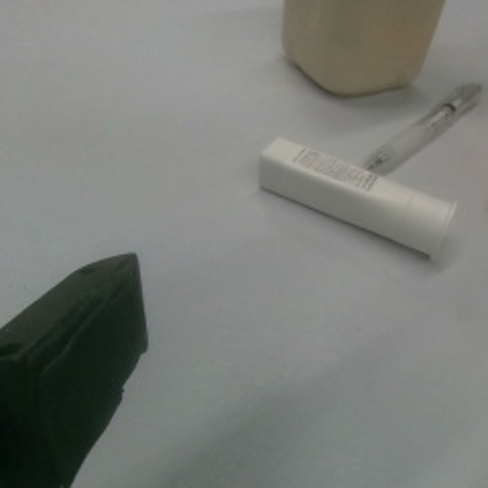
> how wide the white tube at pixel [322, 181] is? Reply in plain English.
To grasp the white tube at pixel [322, 181], the gripper must open about 23 mm.
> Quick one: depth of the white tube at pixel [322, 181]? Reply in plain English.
Along the camera's viewing axis, the white tube at pixel [322, 181] is 194 mm out.
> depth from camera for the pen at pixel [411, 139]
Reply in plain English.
The z-distance from the camera to the pen at pixel [411, 139] is 261 mm.
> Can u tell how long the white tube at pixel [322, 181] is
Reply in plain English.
From one end to the other, the white tube at pixel [322, 181] is roughly 86 mm.
